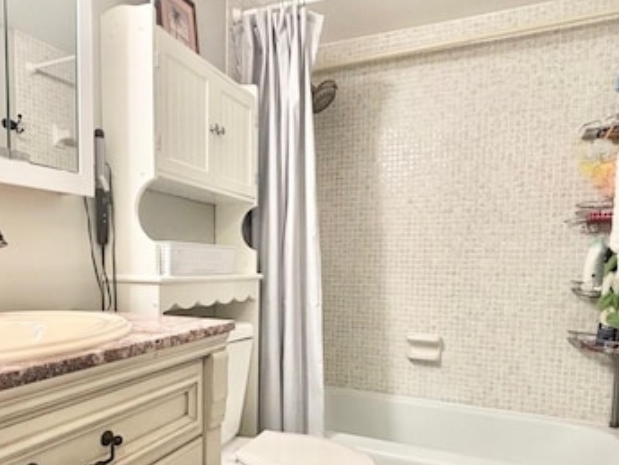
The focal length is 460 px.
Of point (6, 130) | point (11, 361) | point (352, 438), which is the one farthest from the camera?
point (352, 438)

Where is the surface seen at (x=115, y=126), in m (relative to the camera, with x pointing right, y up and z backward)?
(-0.55, 0.29, -1.32)

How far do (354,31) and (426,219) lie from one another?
1.01m

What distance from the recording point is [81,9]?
48.7 inches

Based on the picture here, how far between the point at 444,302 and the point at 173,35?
5.50 feet

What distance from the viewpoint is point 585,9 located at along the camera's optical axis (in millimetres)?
2240

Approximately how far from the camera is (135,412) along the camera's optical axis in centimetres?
73

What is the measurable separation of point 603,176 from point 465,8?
967 millimetres

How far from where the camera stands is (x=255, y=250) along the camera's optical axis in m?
1.85

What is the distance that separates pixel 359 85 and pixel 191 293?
1.63 metres

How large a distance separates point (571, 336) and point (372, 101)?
4.85 feet

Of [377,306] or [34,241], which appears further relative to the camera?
[377,306]

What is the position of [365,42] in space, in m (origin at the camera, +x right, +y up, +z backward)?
(0.27, 0.94, -2.56)

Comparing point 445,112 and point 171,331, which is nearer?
point 171,331

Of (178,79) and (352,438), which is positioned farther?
(352,438)

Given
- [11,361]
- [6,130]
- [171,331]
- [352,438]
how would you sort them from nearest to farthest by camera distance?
[11,361]
[171,331]
[6,130]
[352,438]

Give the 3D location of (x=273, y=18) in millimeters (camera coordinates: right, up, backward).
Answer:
(-152, 808, -1937)

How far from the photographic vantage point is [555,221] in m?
2.20

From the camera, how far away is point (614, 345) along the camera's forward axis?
193 centimetres

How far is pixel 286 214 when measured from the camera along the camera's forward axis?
6.10ft

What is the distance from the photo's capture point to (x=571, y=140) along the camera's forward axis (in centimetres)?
221

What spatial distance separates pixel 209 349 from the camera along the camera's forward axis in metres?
0.92

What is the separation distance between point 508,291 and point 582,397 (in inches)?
22.0
